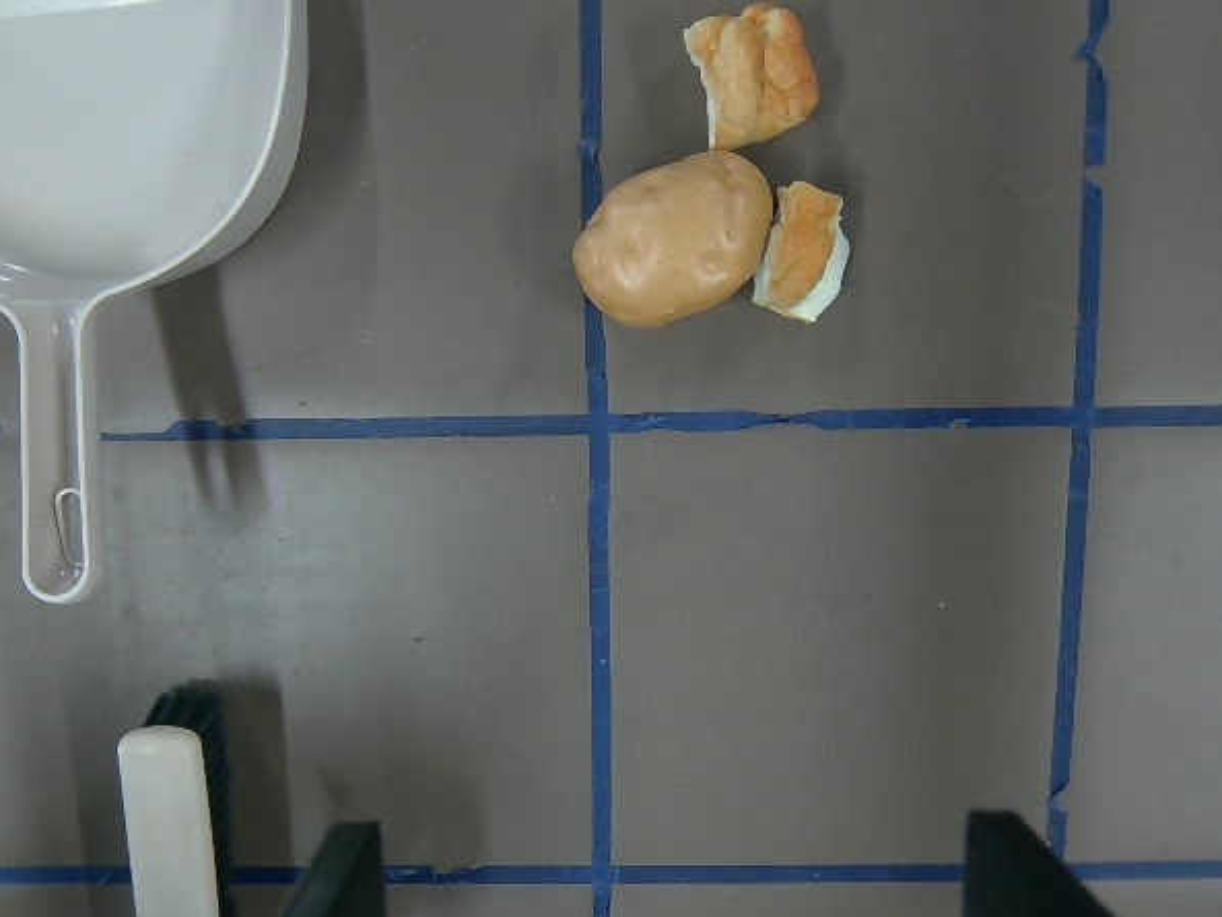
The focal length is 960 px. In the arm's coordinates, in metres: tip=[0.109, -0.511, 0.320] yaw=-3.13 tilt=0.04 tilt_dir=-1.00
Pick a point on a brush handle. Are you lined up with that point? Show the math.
Brush handle: pixel (163, 782)
Going straight down, the gripper lands at: (636, 560)
Error right in the picture ≈ -0.223 m
Error up in the picture ≈ -0.092 m
Picture right, in the arm's axes = (cos(yaw), sin(yaw)) = (cos(-3.13), sin(-3.13)) = (-1.000, -0.012)
Picture up, in the arm's axes = (-sin(yaw), cos(yaw)) = (0.012, -1.000)
Move = error right × picture right + error up × picture up = -0.223 × (-1.000, -0.012) + (-0.092) × (0.012, -1.000) = (0.222, 0.095) m
Goal = tip + move = (0.109, -0.511) + (0.222, 0.095) = (0.331, -0.416) m
Distance to move = √(0.222² + 0.095²) = 0.241 m
Lined up (within 0.02 m)? 0.241 ≥ 0.02, so no
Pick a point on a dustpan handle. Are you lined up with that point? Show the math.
Dustpan handle: pixel (58, 423)
Going straight down, the gripper lands at: (636, 560)
Error right in the picture ≈ -0.243 m
Error up in the picture ≈ 0.075 m
Picture right, in the arm's axes = (cos(yaw), sin(yaw)) = (cos(-3.13), sin(-3.13)) = (-1.000, -0.012)
Picture up, in the arm's axes = (-sin(yaw), cos(yaw)) = (0.012, -1.000)
Move = error right × picture right + error up × picture up = -0.243 × (-1.000, -0.012) + 0.075 × (0.012, -1.000) = (0.244, -0.072) m
Goal = tip + move = (0.109, -0.511) + (0.244, -0.072) = (0.353, -0.583) m
Distance to move = √(0.244² + (-0.072)²) = 0.254 m
Lined up (within 0.02 m)? 0.254 ≥ 0.02, so no
